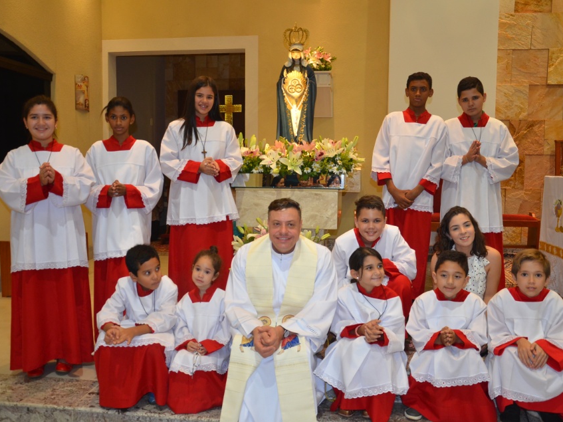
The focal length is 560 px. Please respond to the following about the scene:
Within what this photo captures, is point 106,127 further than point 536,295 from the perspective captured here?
Yes

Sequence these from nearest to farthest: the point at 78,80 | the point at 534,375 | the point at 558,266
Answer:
the point at 534,375
the point at 558,266
the point at 78,80

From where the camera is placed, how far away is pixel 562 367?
10.0 ft

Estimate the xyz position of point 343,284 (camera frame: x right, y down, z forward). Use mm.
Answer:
(417, 497, 3782)

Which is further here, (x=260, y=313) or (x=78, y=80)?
(x=78, y=80)

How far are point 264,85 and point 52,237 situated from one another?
5021 millimetres

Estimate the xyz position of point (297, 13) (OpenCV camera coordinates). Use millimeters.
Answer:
(230, -2832, 8067)

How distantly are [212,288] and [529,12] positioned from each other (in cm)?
681

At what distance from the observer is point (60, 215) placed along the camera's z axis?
3.90m

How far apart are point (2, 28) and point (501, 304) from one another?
5.92 metres

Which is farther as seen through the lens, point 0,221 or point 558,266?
point 0,221

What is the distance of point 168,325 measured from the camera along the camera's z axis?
3.51 m

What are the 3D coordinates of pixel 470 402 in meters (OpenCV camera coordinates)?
(1.08, 1.09, 3.19)

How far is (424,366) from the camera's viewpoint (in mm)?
3265

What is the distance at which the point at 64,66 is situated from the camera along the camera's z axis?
7549 mm

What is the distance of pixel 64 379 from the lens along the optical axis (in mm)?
3790

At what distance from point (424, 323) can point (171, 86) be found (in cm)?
867

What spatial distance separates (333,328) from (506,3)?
6536 millimetres

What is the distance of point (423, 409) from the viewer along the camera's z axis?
3273 mm

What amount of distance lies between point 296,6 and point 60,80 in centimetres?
339

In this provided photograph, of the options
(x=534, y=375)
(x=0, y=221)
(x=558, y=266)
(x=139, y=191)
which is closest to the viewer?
(x=534, y=375)

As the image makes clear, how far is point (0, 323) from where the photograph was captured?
16.8 feet

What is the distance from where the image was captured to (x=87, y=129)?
26.8 ft
